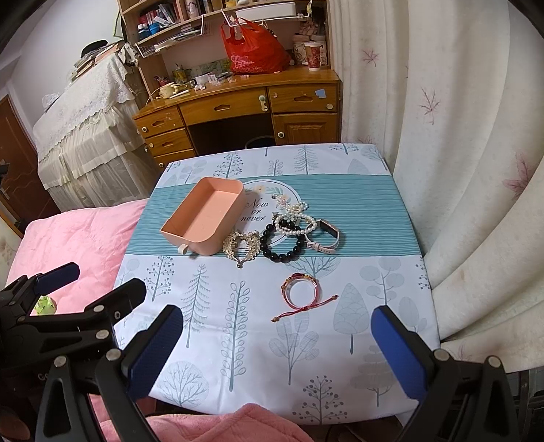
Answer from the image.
> Is point x=437, y=221 in excess of 0.8 metres from the lens?
No.
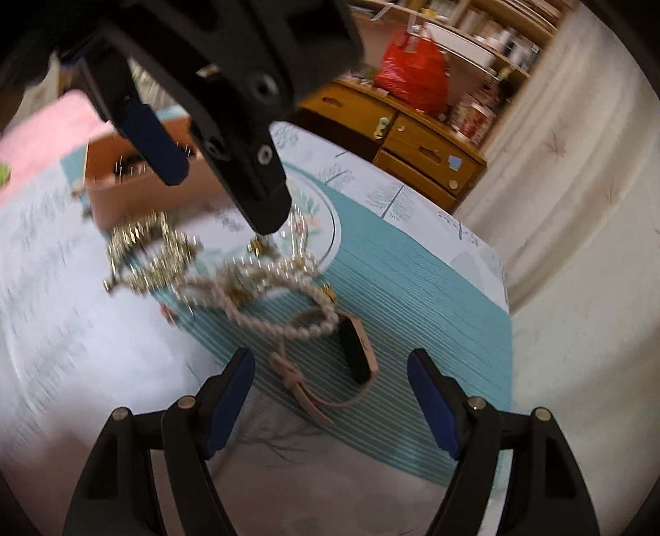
> Is point x=200, y=283 in excess of 0.09 metres from the lens?
Yes.
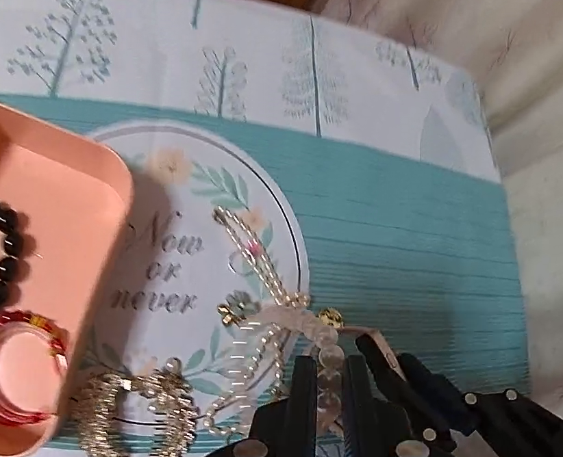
> Is point x=259, y=126 in excess of 0.2 metres from the lens?
Yes.
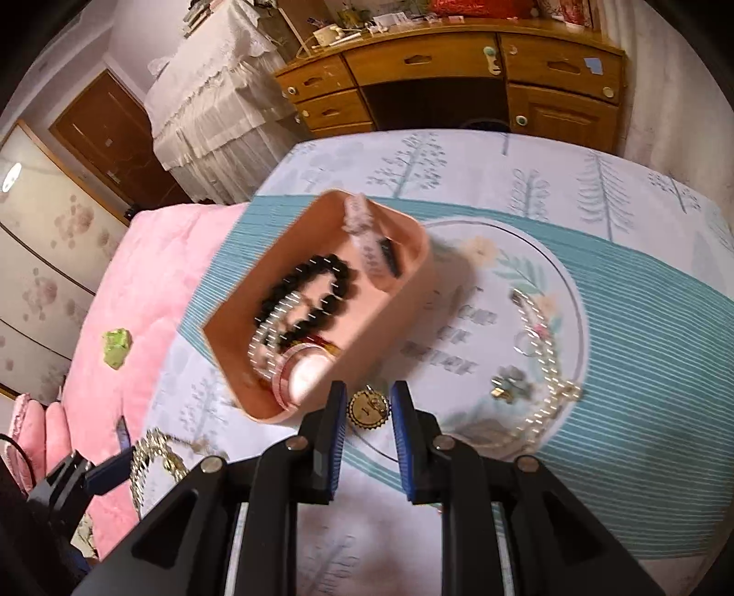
> Is point x=408, y=527 in excess of 0.067 metres from the lens?
Yes.
